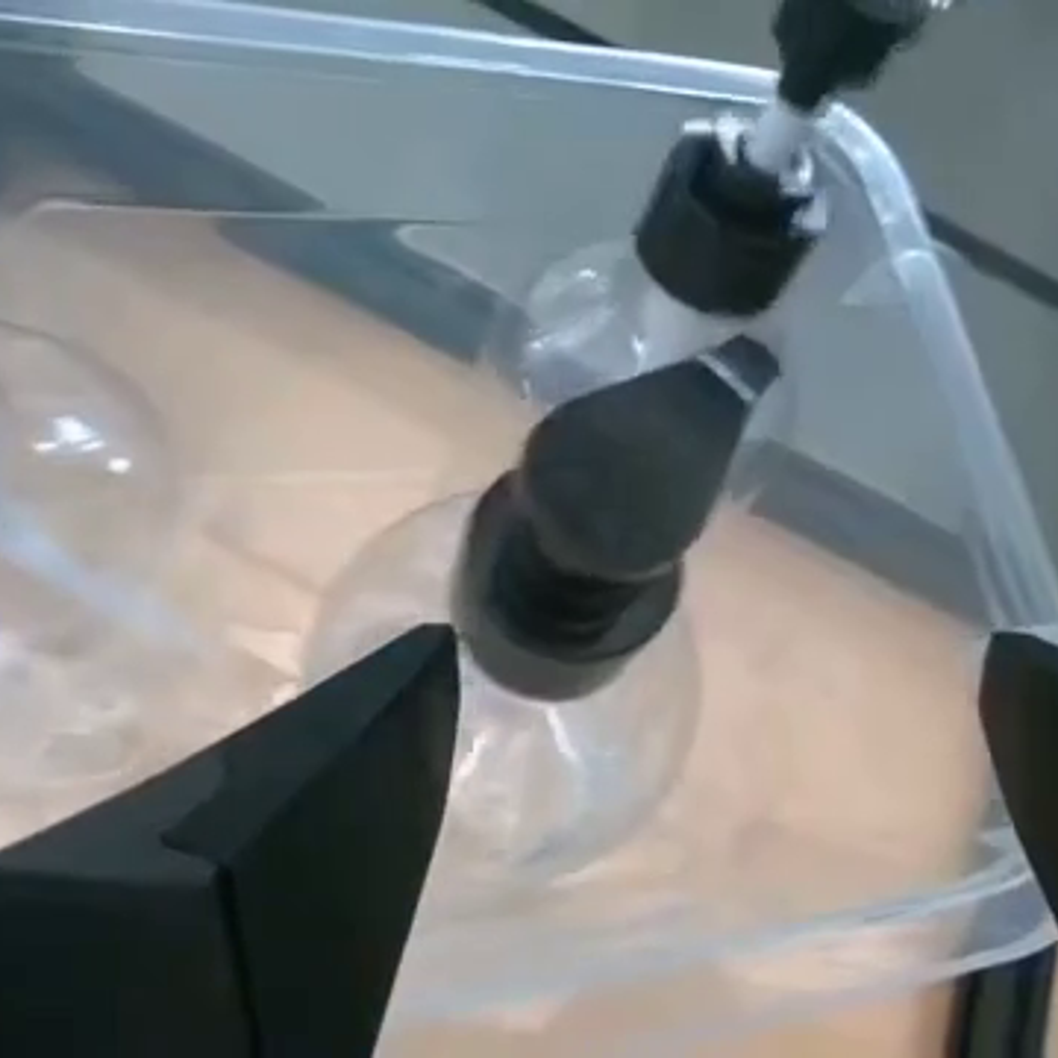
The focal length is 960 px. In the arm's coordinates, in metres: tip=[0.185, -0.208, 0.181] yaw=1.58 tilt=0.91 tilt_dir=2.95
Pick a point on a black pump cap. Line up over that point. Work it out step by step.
Black pump cap: pixel (589, 518)
Going straight down, the gripper lands at: (502, 915)
Error right in the picture: about -0.016 m (measured in the arm's xy plane; from this camera angle, the point appears right of the landing spot)
Error up in the picture: about 0.022 m
Picture right, in the arm's axes = (cos(yaw), sin(yaw)) = (cos(1.58), sin(1.58)) = (-0.009, 1.000)
Picture up, in the arm's axes = (-sin(yaw), cos(yaw)) = (-1.000, -0.009)
Move = error right * picture right + error up * picture up = -0.016 * (-0.009, 1.000) + 0.022 * (-1.000, -0.009) = (-0.022, -0.016) m
New position = tip + move = (0.185, -0.208) + (-0.022, -0.016) = (0.163, -0.224) m
Distance to move = sqrt((-0.022)^2 + (-0.016)^2) = 0.027 m
Lined up already (within 0.02 m)? 0.027 >= 0.02, so no
